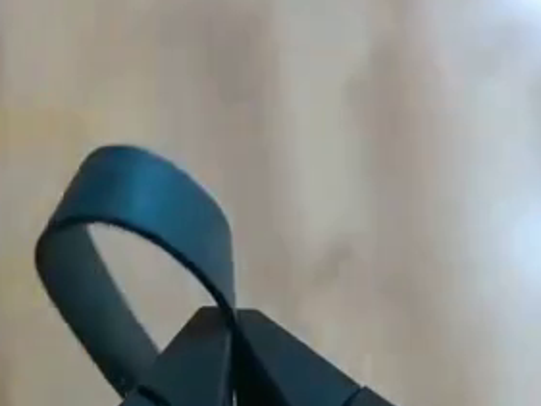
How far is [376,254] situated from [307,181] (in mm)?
33

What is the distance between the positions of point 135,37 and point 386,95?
0.088 m

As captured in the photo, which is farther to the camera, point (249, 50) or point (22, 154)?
point (249, 50)

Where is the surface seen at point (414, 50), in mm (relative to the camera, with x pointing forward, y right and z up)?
(233, 50, 53)

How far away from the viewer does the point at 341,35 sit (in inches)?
8.78

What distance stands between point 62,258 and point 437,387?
0.143 meters

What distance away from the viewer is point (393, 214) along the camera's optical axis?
0.708 feet

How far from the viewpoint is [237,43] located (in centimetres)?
20.7

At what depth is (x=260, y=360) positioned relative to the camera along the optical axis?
0.280 feet

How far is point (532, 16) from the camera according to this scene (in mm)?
258

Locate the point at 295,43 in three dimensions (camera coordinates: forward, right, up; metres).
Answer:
(0.215, 0.007, 0.053)

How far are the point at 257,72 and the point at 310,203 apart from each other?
4.6cm

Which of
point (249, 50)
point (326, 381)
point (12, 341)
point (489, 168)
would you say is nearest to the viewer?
point (326, 381)

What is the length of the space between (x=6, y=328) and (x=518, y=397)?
0.549ft

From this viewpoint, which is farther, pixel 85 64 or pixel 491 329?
pixel 491 329

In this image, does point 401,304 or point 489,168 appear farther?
point 489,168

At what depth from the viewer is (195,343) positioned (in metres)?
0.088

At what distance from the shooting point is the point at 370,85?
0.223 metres

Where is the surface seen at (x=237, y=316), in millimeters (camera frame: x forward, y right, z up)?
(101, -6, -18)

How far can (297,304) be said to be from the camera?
0.196 meters

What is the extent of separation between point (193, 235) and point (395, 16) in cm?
15.9

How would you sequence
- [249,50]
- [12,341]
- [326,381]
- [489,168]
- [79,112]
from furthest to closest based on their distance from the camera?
[489,168], [249,50], [79,112], [12,341], [326,381]

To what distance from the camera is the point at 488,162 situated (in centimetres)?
23.5
